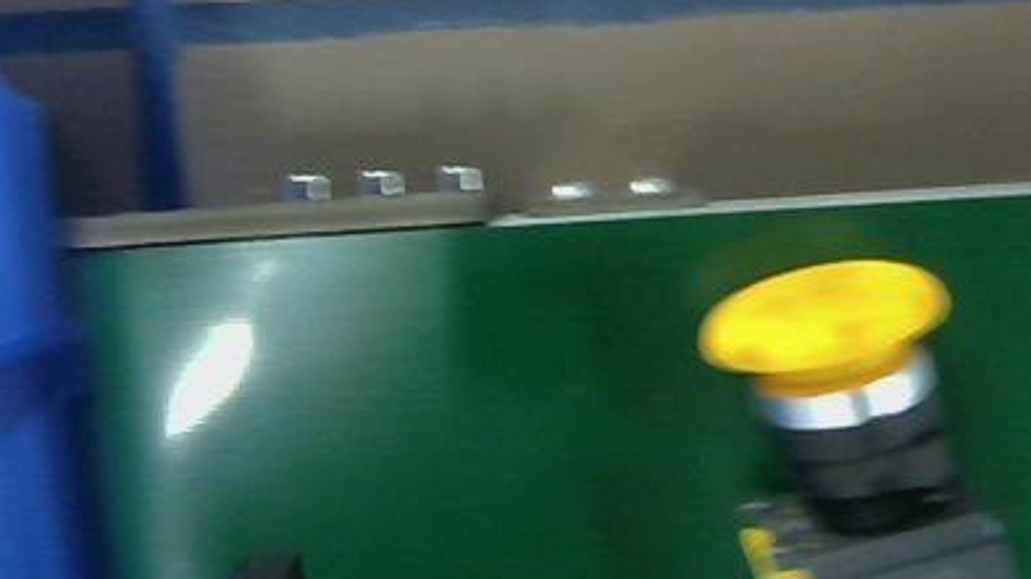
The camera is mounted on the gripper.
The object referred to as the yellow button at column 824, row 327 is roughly 46 mm long.
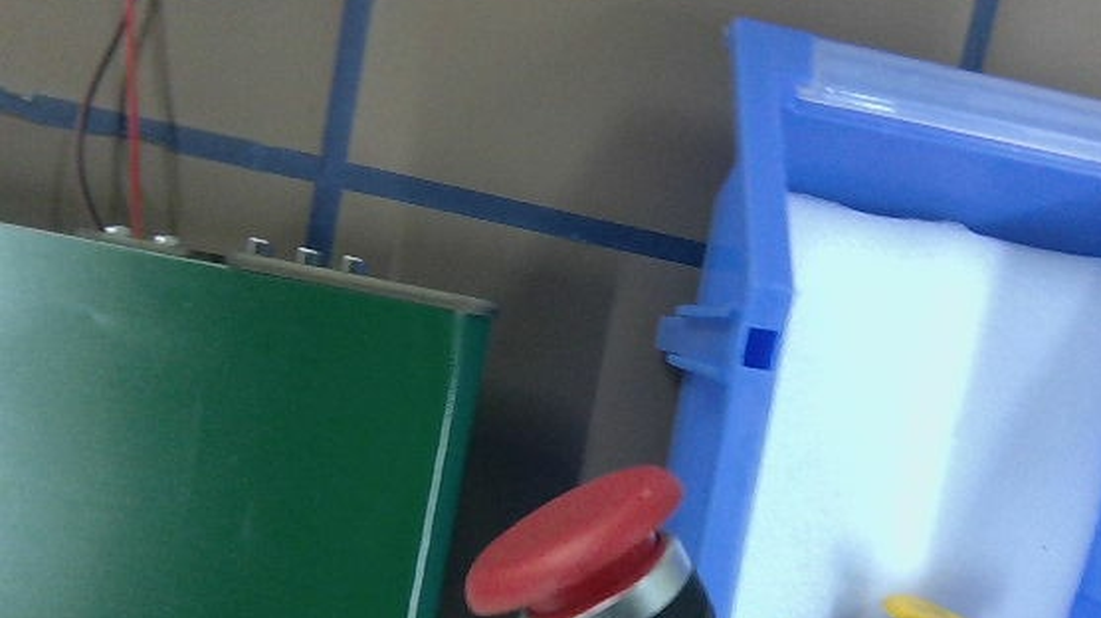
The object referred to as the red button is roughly 41 mm long.
